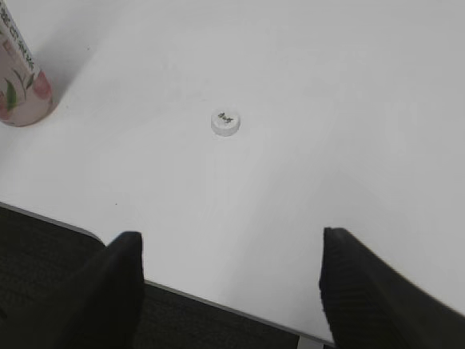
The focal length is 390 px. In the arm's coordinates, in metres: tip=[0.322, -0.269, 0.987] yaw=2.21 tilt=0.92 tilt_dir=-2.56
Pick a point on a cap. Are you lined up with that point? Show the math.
Cap: at (225, 122)
Going straight down, the gripper lands at: (211, 341)
Offset right in the image ≈ 0.011 m
Offset up in the image ≈ 0.209 m
Image right, in the arm's axes = (cos(yaw), sin(yaw)) = (cos(2.21), sin(2.21)) = (-0.597, 0.803)
Image up, in the arm's axes = (-sin(yaw), cos(yaw)) = (-0.803, -0.597)
Move = offset right × image right + offset up × image up = 0.011 × (-0.597, 0.803) + 0.209 × (-0.803, -0.597) = (-0.174, -0.116) m
Target = tip + move = (0.322, -0.269) + (-0.174, -0.116) = (0.148, -0.385) m
Length of the move = √((-0.174)² + (-0.116)²) = 0.209 m
Lined up (within 0.02 m)? 0.209 ≥ 0.02, so no
